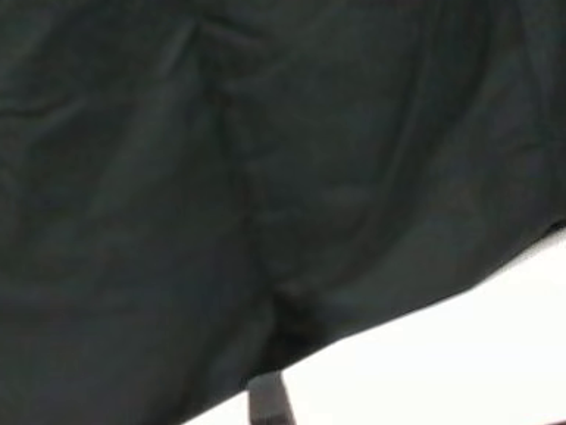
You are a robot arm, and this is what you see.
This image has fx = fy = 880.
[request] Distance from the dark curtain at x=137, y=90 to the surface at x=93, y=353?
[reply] 127 mm.
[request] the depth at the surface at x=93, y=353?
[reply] 422 mm.
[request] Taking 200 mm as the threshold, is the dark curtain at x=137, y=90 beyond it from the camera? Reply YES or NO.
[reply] YES.
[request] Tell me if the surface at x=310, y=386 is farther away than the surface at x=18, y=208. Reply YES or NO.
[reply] YES.
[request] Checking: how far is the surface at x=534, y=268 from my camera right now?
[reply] 510 mm.
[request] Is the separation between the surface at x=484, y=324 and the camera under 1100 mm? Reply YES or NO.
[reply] YES.
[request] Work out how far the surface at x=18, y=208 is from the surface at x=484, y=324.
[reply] 241 mm.
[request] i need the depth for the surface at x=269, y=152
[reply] 459 mm.
